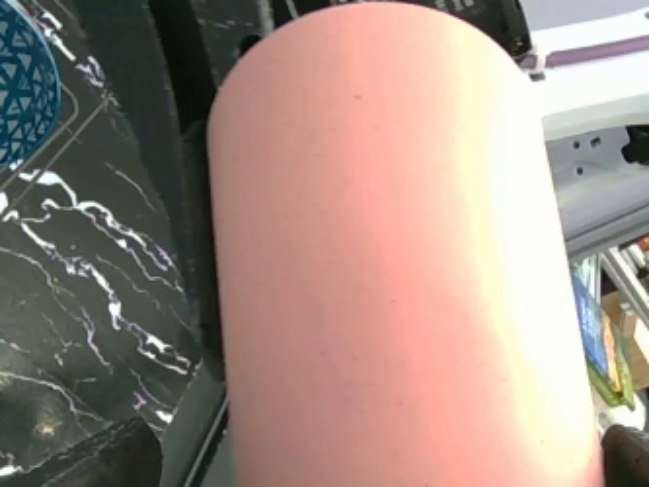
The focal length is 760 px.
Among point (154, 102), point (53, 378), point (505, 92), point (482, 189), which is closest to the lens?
point (482, 189)

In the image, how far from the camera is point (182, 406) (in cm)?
56.9

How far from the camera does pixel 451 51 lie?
0.156 metres

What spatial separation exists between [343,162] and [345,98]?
0.016 m

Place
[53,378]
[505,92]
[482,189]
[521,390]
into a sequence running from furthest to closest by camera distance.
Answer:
[53,378], [505,92], [482,189], [521,390]

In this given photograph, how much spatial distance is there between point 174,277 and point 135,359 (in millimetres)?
84

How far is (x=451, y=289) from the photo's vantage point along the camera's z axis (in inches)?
4.85

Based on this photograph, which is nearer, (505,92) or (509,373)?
(509,373)

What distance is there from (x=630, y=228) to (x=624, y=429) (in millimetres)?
825

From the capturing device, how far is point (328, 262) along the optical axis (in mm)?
129

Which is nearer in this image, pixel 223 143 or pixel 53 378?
pixel 223 143

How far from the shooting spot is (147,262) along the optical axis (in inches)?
23.72

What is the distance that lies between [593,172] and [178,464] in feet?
1.221

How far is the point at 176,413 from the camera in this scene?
56.2cm

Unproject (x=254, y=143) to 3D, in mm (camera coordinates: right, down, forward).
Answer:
(-13, -19, 155)

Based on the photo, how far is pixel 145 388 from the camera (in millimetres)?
550

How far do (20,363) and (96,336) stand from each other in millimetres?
61

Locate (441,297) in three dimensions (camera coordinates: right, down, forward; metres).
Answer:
(0.019, 0.009, 0.122)

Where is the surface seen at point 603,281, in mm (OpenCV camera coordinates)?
(567, 76, 1505)

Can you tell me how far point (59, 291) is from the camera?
1.752 feet

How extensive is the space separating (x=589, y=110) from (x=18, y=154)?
33.1cm

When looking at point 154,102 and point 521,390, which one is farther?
point 154,102

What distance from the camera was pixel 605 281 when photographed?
4.936 feet
